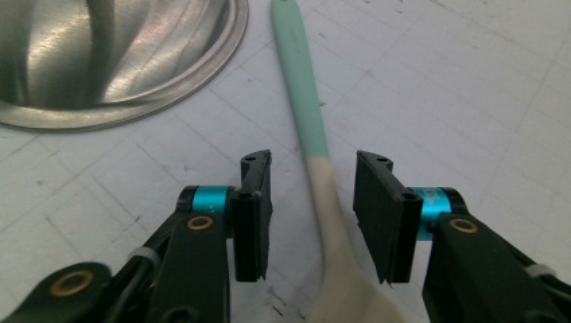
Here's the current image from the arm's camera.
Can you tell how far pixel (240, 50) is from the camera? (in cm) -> I'd estimate 14.5 centimetres.
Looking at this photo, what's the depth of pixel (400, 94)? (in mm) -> I'd estimate 138 millimetres.
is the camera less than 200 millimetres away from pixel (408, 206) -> yes
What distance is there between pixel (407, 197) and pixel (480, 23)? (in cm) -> Roughly 15.4 centimetres.
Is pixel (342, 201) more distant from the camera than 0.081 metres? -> yes
